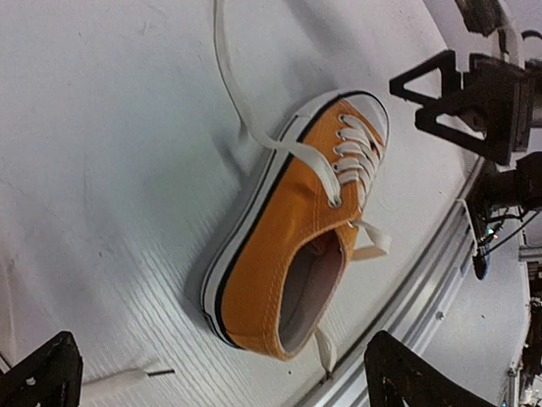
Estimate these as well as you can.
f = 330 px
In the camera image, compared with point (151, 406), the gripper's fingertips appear higher.
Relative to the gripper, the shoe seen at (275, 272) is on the right.
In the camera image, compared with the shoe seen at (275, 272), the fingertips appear lower.
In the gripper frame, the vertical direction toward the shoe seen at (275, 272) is down.
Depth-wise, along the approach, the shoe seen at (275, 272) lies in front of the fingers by 3.1 in.
